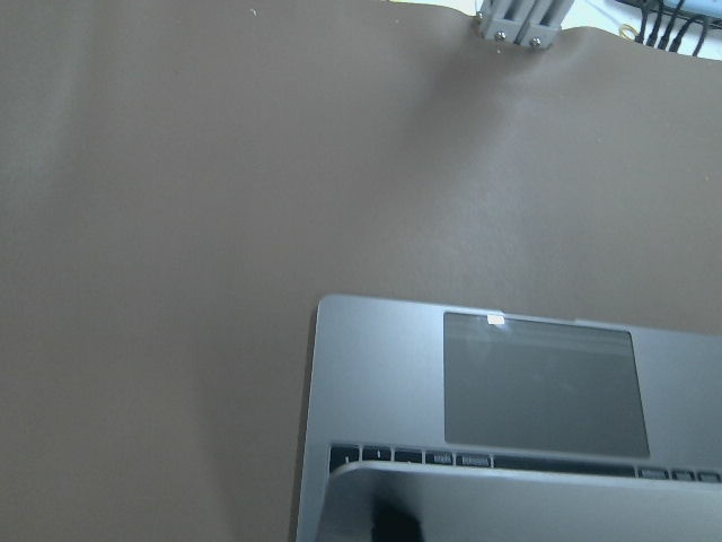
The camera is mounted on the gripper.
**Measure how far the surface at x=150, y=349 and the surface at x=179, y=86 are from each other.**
It's about 20.7 cm.

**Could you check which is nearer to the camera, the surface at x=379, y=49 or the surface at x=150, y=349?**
The surface at x=150, y=349.

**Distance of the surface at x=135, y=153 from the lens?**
Maybe 37.7 cm.

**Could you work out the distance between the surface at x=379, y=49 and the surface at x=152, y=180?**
Around 22.0 cm.

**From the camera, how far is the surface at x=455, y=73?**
Approximately 45.1 cm.

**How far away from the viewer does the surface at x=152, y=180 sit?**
37.1 cm, roughly.

